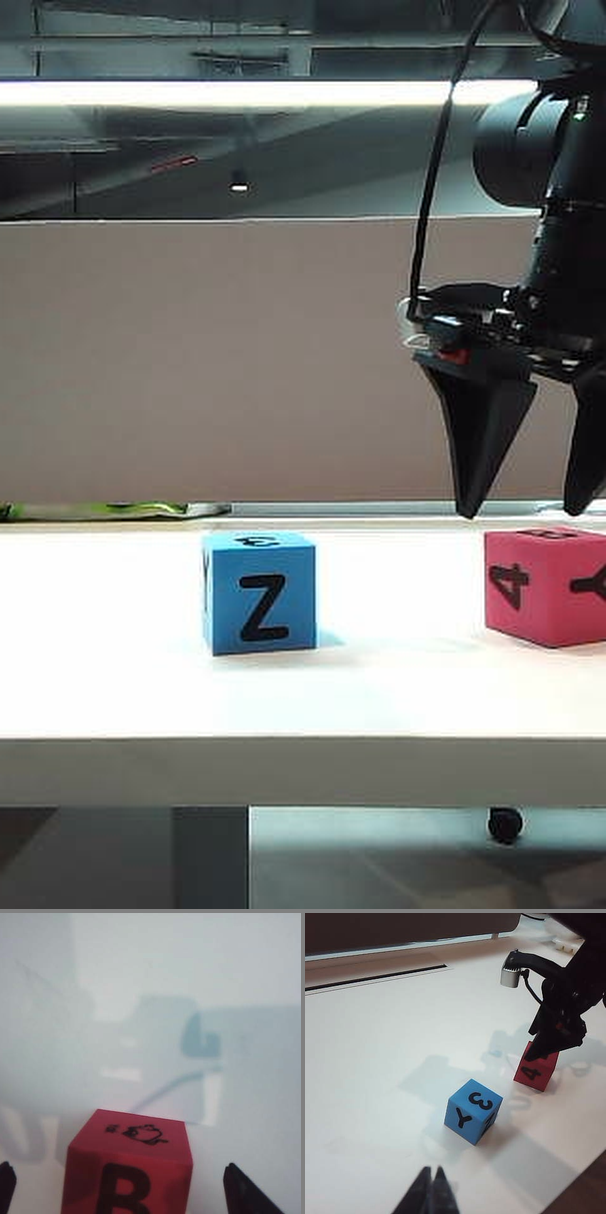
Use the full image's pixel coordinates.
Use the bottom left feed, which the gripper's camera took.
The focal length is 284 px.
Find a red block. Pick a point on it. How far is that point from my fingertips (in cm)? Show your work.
Where the fingertips would meet: at (119, 1173), depth: about 9.6 cm
Red block: at (127, 1164), depth: about 10.7 cm
Forward = object depth - fingertip depth = 10.7 - 9.6 = 1.1 cm
Right of the fingertips: about 0.2 cm
Down from the fingertips: about 0.1 cm
Total distance = sqrt(forward^2 + right^2 + down^2) = sqrt(1.1^2 + 0.2^2 + 0.1^2) = 1.1 cm
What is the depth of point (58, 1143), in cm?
16.4
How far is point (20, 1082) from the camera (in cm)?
16.0
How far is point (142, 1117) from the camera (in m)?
0.154
